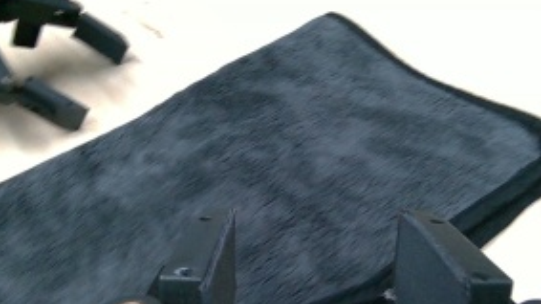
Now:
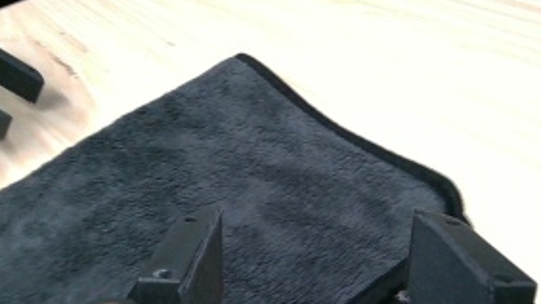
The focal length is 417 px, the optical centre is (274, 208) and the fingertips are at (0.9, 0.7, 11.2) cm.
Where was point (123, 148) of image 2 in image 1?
[228, 92]
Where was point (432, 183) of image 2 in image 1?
[524, 122]
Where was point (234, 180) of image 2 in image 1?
[334, 120]
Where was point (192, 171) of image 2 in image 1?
[294, 112]
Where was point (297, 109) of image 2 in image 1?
[387, 61]
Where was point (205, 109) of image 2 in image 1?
[300, 61]
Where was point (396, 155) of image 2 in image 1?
[486, 100]
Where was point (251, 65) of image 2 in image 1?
[341, 22]
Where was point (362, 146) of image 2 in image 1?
[452, 92]
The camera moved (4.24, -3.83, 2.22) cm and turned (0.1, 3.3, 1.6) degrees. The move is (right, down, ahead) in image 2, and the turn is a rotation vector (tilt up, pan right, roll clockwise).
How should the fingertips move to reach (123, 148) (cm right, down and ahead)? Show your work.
In image 1: (228, 92)
Lens distortion: small
With the camera's turn undone = (228, 92) rotated by (-0.1, -3.3, -1.6) degrees = (200, 94)
Parallax in x = 200 - 123 = 77 px
Pixels from centre = 200 - 274 = -74 px
Depth = (focal length * move right - pixels from centre * move ahead) / parallax = (417 * 4.24 - (-74) * 2.22) / 77 = (1768.08 - (-164.28)) / 77 = 1932.36 / 77 = 25.1 cm
Right of the camera = (x - centre x) * depth / focal length = (123 - 274) * 25.1 / 417 = -9.1 cm
Down from the camera = (y - centre y) * depth / focal length = (148 - 208) * 25.1 / 417 = -3.6 cm
Offset = (right, down, depth) - fingertips = (-9.1, -3.6, 25.1) - (0.9, 0.7, 11.2) = (-10.0, -4.3, 13.9) cm
Would the fingertips close on that exact spot? no
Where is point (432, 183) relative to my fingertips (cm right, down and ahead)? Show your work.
In image 1: (524, 122)
Lens distortion: small
With the camera's turn undone = (524, 122) rotated by (-0.1, -3.3, -1.6) degrees = (490, 119)
Parallax in y = 119 - 183 = -64 px
Pixels from centre = 119 - 208 = -89 px
Depth = (focal length * move down - pixels from centre * move ahead) / parallax = (417 * (-3.83) - (-89) * 2.22) / (-64) = (-1597.11 - (-197.58)) / (-64) = -1399.53 / (-64) = 21.9 cm
Right of the camera = (x - centre x) * depth / focal length = (432 - 274) * 21.9 / 417 = 8.3 cm
Down from the camera = (y - centre y) * depth / focal length = (183 - 208) * 21.9 / 417 = -1.3 cm
Offset = (right, down, depth) - fingertips = (8.3, -1.3, 21.9) - (0.9, 0.7, 11.2) = (7.4, -2.0, 10.7) cm
Would the fingertips close on that exact spot? no
